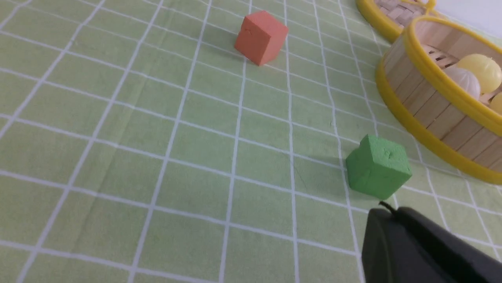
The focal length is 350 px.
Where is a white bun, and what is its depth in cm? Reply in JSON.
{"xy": [464, 83], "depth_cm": 35.7}
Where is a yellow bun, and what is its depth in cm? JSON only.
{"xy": [480, 68], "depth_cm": 41.6}
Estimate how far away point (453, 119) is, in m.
0.341
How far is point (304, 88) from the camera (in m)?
0.355
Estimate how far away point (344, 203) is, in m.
0.267
